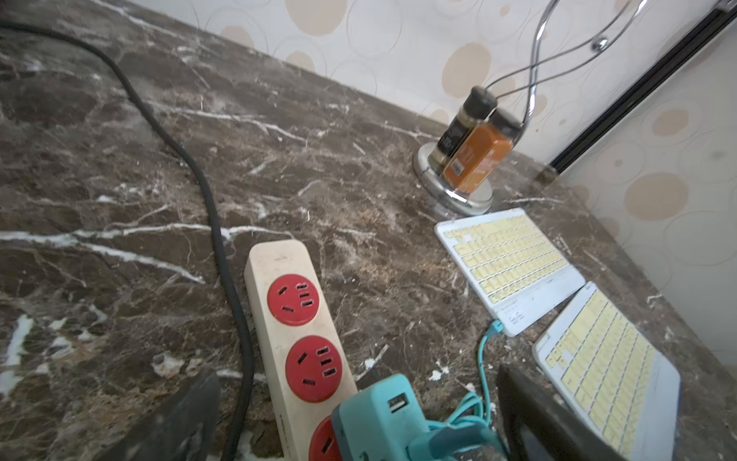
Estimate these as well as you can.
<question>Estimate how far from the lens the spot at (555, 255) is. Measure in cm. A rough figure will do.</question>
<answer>47 cm</answer>
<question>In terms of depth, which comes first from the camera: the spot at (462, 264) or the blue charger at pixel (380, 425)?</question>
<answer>the blue charger at pixel (380, 425)</answer>
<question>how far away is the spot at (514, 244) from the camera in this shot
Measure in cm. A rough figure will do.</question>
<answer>43 cm</answer>
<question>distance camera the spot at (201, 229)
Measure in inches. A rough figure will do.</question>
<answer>9 in</answer>
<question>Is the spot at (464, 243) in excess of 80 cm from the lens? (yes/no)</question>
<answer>no</answer>
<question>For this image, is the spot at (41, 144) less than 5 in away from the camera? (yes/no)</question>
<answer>no</answer>
